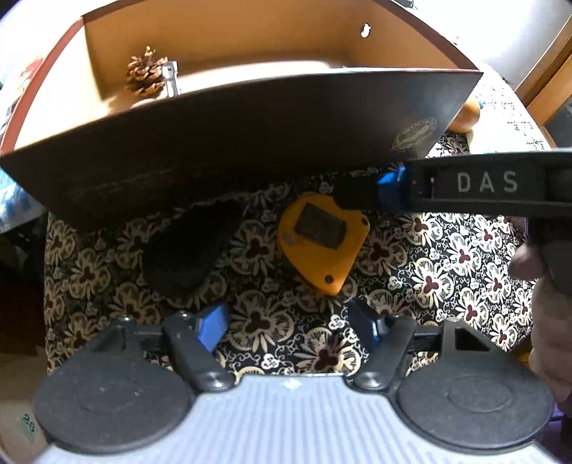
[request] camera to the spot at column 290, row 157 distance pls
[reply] 16 cm
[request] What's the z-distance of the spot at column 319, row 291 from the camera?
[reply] 16 cm
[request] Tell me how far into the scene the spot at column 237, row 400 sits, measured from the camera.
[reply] 5 cm
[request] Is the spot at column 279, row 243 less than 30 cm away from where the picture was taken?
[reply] yes
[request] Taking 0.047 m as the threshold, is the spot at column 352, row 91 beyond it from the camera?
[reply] yes
